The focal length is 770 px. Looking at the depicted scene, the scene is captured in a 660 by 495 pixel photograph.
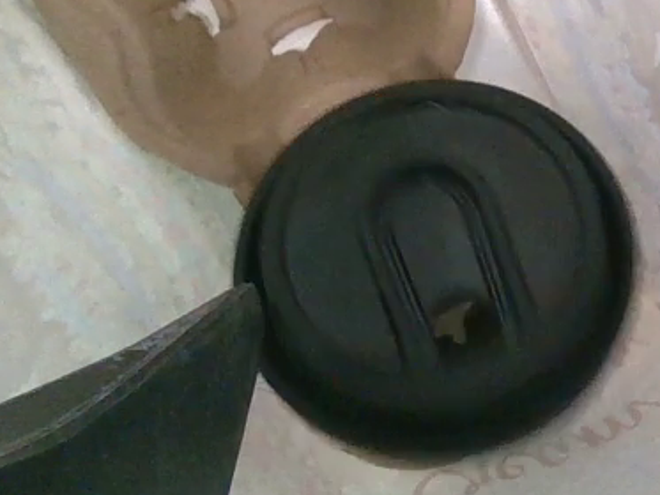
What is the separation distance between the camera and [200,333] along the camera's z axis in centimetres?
12.5

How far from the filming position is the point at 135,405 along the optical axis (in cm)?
10.2

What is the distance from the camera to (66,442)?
87mm

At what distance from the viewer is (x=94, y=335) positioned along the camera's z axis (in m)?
0.25

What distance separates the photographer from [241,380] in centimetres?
14.3

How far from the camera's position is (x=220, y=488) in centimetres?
13.3

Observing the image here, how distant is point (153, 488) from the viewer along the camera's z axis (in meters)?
0.11
